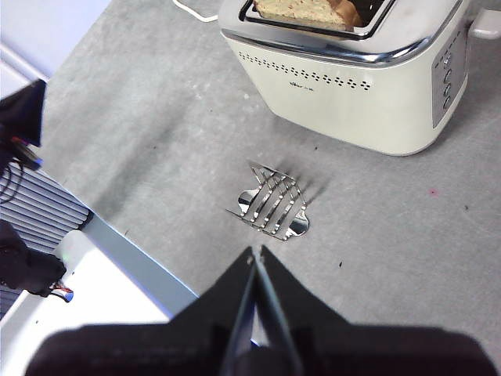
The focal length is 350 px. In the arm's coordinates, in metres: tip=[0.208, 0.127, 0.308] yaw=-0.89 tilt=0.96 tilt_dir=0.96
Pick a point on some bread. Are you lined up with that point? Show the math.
Bread: at (337, 15)
Where the gripper would land if lowered vertically: (359, 356)
Gap right in the image ≈ 0.038 m, ignoring height (the point only appears left of the landing spot because of the viewpoint)
Gap up in the image ≈ 0.250 m
Image right, in the arm's axes = (cos(yaw), sin(yaw)) = (cos(-0.89), sin(-0.89)) = (0.629, -0.777)
Image up, in the arm's axes = (-sin(yaw), cos(yaw)) = (0.777, 0.629)
Move = gap right × image right + gap up × image up = 0.038 × (0.629, -0.777) + 0.250 × (0.777, 0.629) = (0.218, 0.128) m
Goal = tip + move = (0.208, 0.127) + (0.218, 0.128) = (0.426, 0.255) m
Length of the move = √(0.218² + 0.128²) = 0.253 m
Lined up (within 0.02 m)? 0.253 ≥ 0.02, so no
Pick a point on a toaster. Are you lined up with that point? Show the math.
Toaster: at (380, 85)
Where the gripper would land if lowered vertically: (359, 356)
Gap right in the image ≈ 0.063 m
Gap up in the image ≈ 0.200 m
Image right, in the arm's axes = (cos(yaw), sin(yaw)) = (cos(-0.89), sin(-0.89)) = (0.629, -0.777)
Image up, in the arm's axes = (-sin(yaw), cos(yaw)) = (0.777, 0.629)
Move = gap right × image right + gap up × image up = 0.063 × (0.629, -0.777) + 0.200 × (0.777, 0.629) = (0.195, 0.077) m
Goal = tip + move = (0.208, 0.127) + (0.195, 0.077) = (0.403, 0.204) m
Length of the move = √(0.195² + 0.077²) = 0.210 m
Lined up (within 0.02 m)? 0.210 ≥ 0.02, so no
